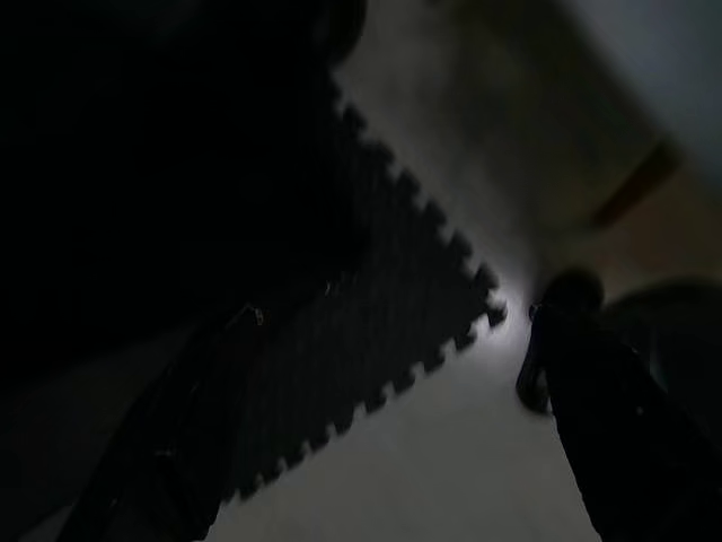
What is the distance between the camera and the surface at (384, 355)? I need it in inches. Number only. 25.6
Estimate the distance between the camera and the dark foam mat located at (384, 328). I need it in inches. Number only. 25.4
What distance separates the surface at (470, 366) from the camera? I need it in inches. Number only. 24.4
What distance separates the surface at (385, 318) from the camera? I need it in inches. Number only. 25.3
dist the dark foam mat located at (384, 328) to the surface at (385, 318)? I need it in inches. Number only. 0.5
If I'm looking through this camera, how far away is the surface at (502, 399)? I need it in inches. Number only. 24.1
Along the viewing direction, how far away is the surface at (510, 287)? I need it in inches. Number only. 23.4
